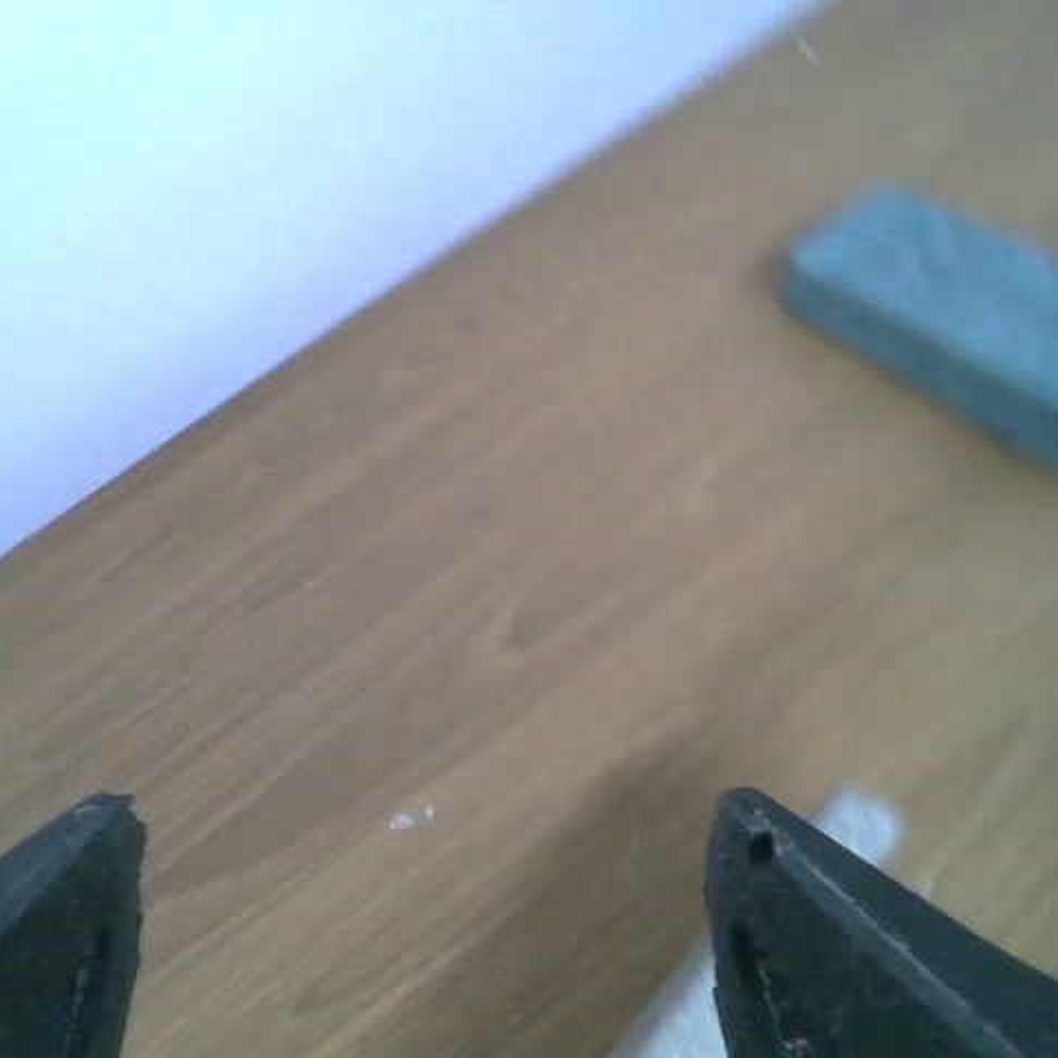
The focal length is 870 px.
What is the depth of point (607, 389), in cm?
42.5
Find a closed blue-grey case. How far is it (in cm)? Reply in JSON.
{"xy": [973, 320], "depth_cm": 35.1}
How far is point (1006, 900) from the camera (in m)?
0.272
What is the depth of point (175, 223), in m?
0.414
